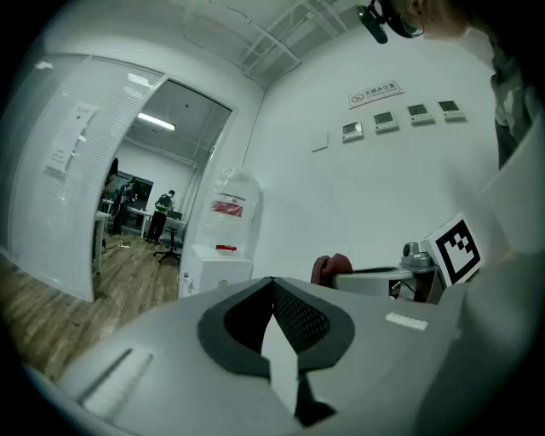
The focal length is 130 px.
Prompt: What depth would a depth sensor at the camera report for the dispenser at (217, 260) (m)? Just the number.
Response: 0.539

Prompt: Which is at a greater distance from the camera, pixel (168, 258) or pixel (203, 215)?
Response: pixel (168, 258)

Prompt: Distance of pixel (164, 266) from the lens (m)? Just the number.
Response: 1.802

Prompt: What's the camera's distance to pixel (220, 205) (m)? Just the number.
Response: 0.614

